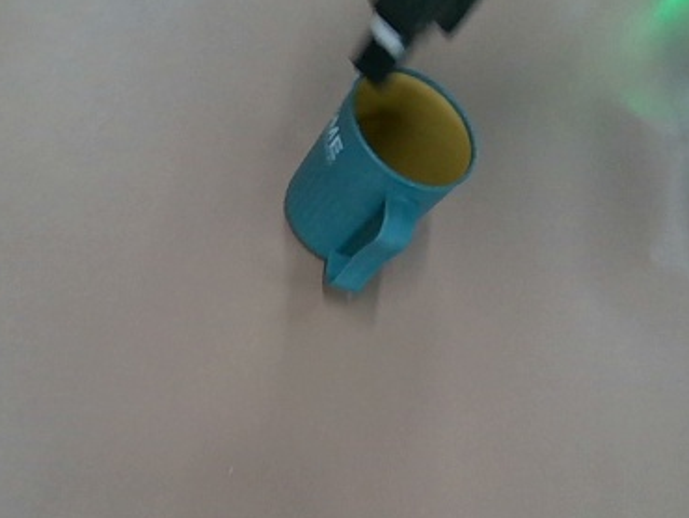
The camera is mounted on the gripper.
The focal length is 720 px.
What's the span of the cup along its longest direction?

About 11.9 centimetres, I think.

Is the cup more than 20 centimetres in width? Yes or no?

no

